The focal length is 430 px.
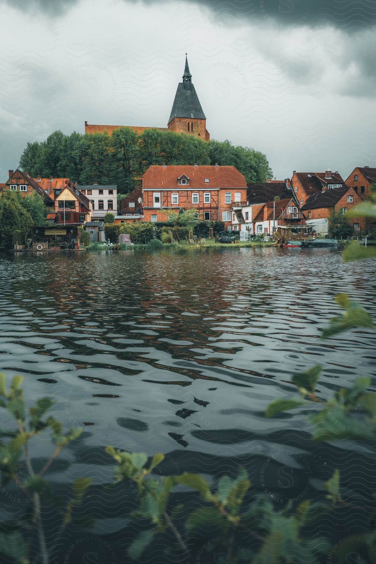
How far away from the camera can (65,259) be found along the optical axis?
30.7m

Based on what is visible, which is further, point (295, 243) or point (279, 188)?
point (279, 188)

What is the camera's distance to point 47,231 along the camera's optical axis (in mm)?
51875

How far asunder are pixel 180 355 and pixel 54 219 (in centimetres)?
6662

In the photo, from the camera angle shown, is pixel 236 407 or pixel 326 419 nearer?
pixel 326 419

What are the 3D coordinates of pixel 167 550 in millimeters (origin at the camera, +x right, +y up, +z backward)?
(-104, -1381, -2225)

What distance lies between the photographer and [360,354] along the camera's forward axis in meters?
5.88

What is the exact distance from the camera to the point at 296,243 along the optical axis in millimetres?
51156

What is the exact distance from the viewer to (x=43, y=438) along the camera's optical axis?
3.62m

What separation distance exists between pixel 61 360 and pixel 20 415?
4.39 metres

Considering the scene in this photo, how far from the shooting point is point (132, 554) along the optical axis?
86.7 inches

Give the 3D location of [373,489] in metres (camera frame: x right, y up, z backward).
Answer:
(1.20, -1.34, -2.79)

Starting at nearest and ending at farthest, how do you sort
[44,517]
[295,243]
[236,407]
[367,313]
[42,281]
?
[367,313] < [44,517] < [236,407] < [42,281] < [295,243]

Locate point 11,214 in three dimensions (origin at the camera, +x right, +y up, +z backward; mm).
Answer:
(-19086, 7333, -46781)

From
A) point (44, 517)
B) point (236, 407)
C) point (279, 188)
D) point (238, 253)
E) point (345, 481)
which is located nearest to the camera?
point (44, 517)

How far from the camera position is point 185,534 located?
237 cm

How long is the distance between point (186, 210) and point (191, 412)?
64.9 meters

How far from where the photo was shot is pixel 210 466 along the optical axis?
311 centimetres

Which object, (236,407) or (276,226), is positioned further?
(276,226)

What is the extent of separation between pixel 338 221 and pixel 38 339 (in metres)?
50.2

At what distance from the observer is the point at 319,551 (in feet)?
5.32

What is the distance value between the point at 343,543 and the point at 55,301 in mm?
10472

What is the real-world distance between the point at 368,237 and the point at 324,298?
30.5 feet
